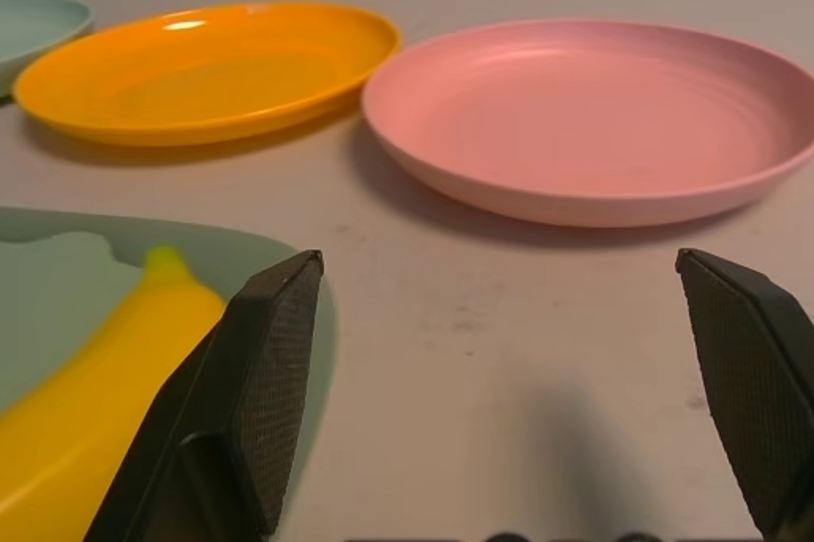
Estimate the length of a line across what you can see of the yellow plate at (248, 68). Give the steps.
Physical size ≈ 18.3 cm
Opposite edges: (19, 104), (397, 46)
Size in the image = √((397 − 19)² + (104 − 46)²) = 382 px
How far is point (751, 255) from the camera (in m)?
0.209
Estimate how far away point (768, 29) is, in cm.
38.2
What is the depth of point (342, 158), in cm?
27.0
